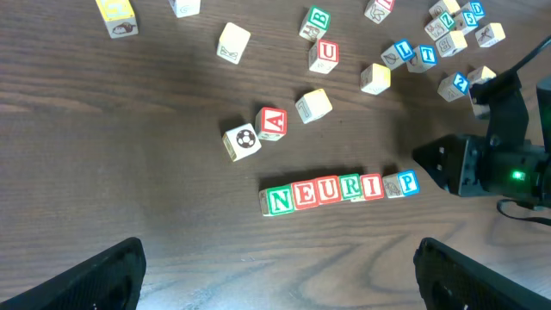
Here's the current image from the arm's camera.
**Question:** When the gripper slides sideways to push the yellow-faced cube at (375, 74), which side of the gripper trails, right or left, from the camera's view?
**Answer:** left

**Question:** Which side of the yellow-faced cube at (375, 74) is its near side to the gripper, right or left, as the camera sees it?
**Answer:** left

